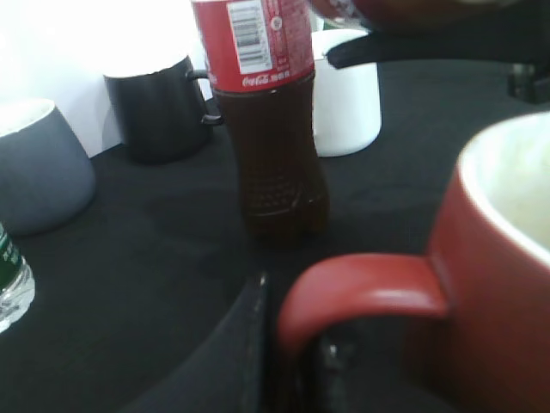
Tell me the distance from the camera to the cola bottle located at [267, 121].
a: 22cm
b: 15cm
a
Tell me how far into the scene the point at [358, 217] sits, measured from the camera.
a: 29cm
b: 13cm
a
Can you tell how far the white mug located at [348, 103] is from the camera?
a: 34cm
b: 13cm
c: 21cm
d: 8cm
a
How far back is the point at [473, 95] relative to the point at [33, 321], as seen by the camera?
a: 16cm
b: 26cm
a
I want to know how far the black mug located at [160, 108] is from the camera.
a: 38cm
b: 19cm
a
